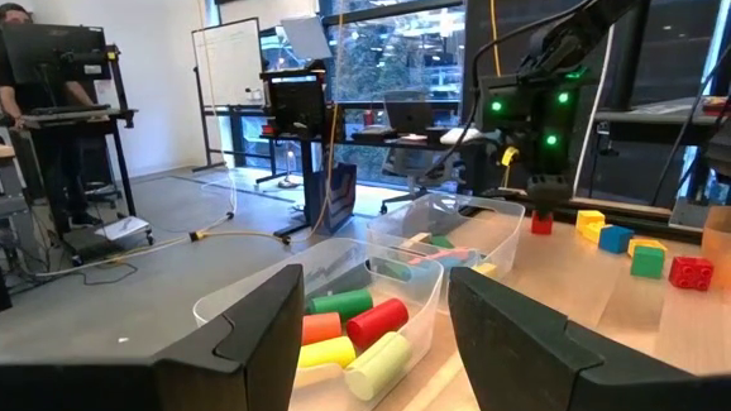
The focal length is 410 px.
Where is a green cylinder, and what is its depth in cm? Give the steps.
Position in the image: (349, 304)
Edge pixels: (312, 313), (372, 302)
Span in pixels = sqrt((372 - 312)^2 + (313 - 302)^2) = 61 px
True span ≈ 6.1 cm
Distance from the camera = focal length * true span / span in pixels = 410 * 6.1 / 61 = 41.0 cm
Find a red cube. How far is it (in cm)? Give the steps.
Position in the image: (689, 273)
Edge pixels: (689, 289), (693, 258)
Span in pixels = sqrt((693 - 689)^2 + (289 - 258)^2) = 31 px
True span ≈ 3.7 cm
Distance from the camera = focal length * true span / span in pixels = 410 * 3.7 / 31 = 48.9 cm
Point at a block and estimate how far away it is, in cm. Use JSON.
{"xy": [648, 261], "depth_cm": 50.1}
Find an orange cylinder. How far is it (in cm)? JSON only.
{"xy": [321, 324], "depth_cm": 37.9}
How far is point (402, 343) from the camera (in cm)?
34.9
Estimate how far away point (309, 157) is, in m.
3.072
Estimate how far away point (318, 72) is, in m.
2.289
